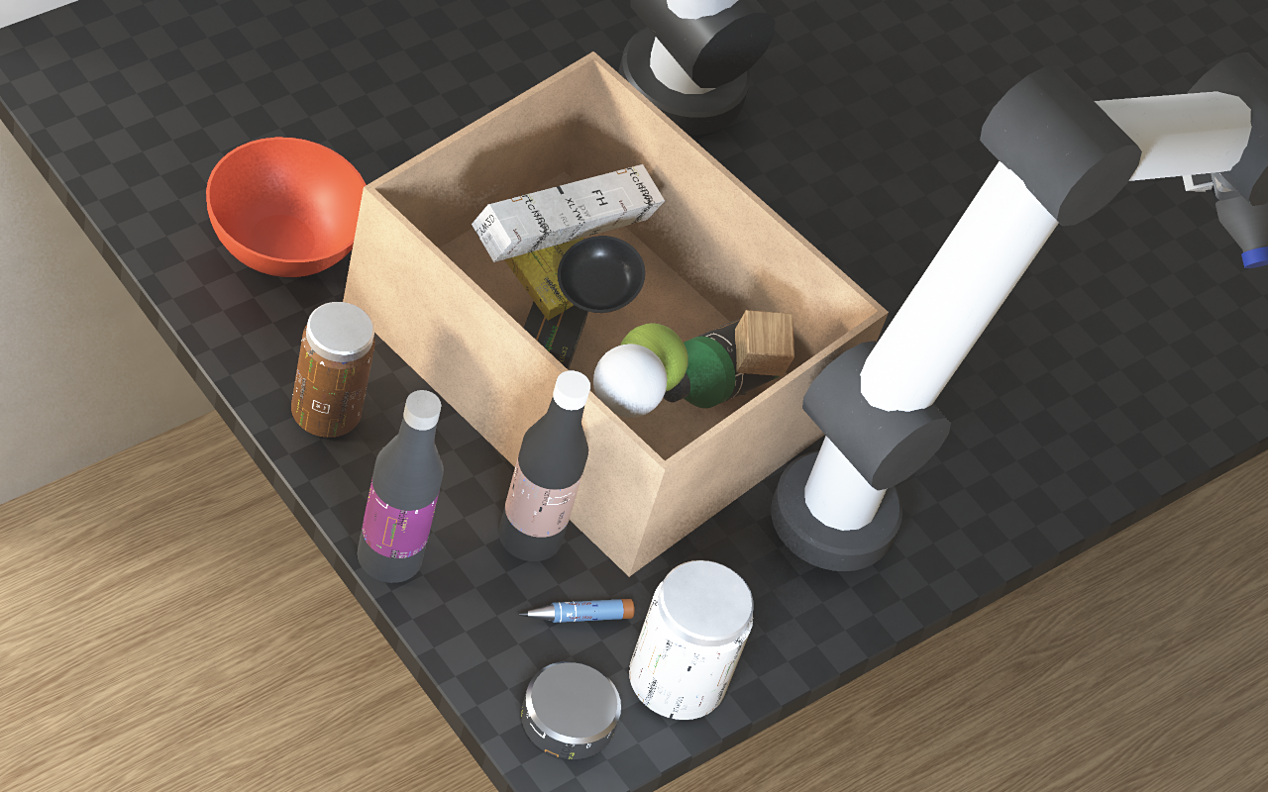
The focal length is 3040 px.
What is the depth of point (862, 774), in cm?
374.4
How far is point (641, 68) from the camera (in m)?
3.149
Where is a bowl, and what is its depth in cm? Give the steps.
Location: (285, 205)
Opposite edges: (206, 189), (357, 222)
Span in the image = sqrt((357 - 206)^2 + (222 - 189)^2) = 155 px
Physical span: about 14.9 cm
Depth = focal length * physical span / span in the image = 3040 * 14.9 / 155 = 292.2 cm
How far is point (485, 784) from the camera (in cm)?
363.6
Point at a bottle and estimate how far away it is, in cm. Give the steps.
Location: (403, 495)
Opposite edges: (372, 478), (438, 493)
Span in the image = sqrt((438 - 372)^2 + (493 - 478)^2) = 68 px
Physical span: about 5.9 cm
Depth = focal length * physical span / span in the image = 3040 * 5.9 / 68 = 263.8 cm
